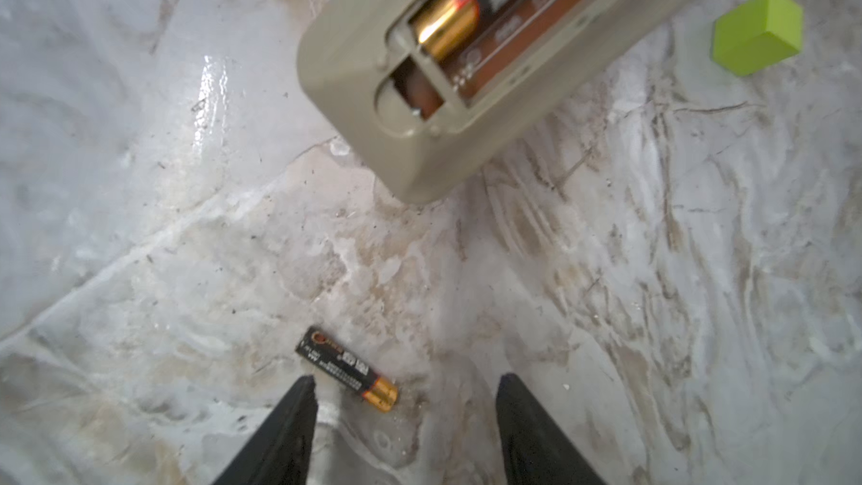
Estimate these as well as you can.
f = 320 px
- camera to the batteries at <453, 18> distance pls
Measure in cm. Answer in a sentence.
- The z-distance from the camera to the batteries at <453, 18> is 6.5 centimetres.
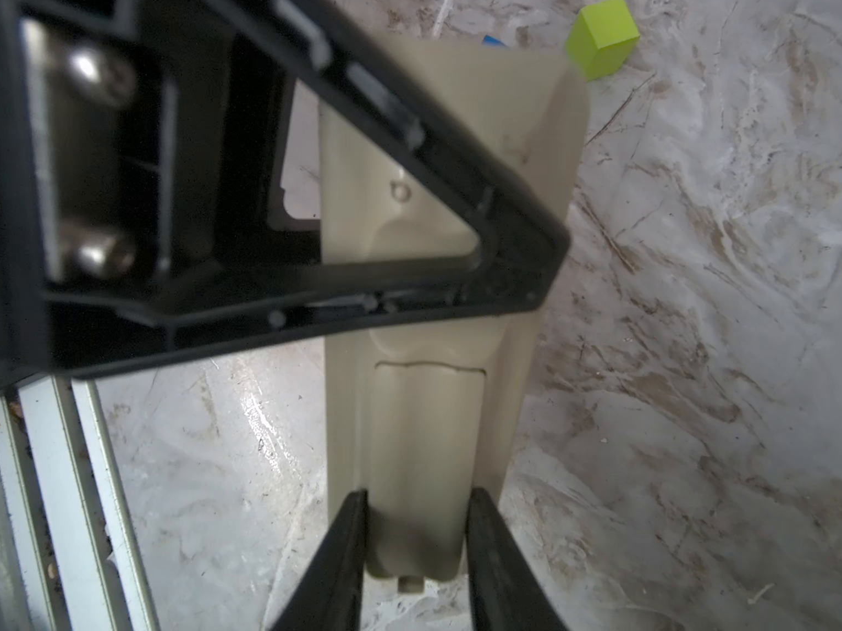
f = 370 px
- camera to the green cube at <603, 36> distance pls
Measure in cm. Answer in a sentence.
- The z-distance from the camera to the green cube at <603, 36> is 23.5 centimetres.
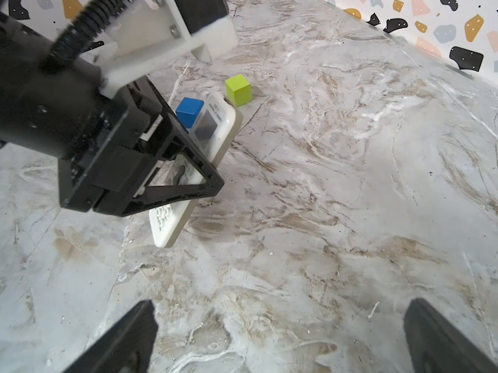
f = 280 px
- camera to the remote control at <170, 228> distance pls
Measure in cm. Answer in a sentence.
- The z-distance from the camera to the remote control at <170, 228> is 23.4 centimetres.
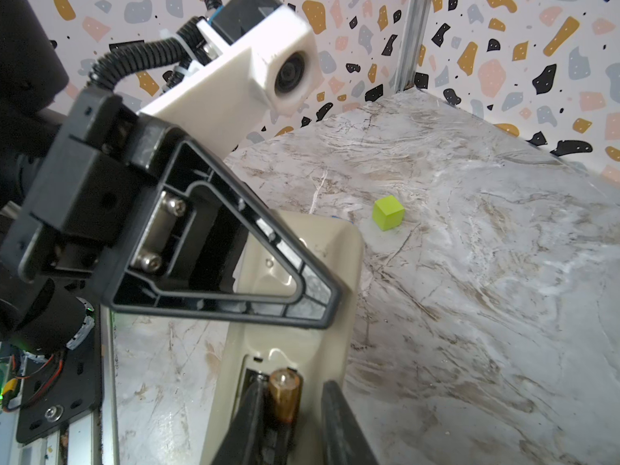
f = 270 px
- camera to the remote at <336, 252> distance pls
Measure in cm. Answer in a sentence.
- The z-distance from the camera to the remote at <336, 252> is 10.4 centimetres.
